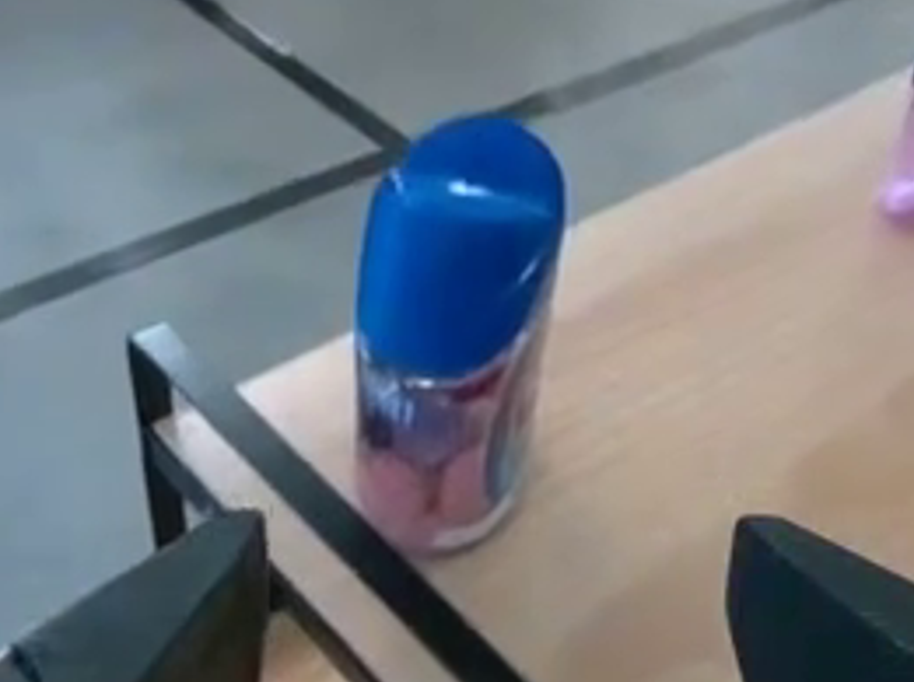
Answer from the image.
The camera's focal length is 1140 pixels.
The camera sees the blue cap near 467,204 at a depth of 22.8 centimetres.
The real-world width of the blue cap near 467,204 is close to 3.9 centimetres.
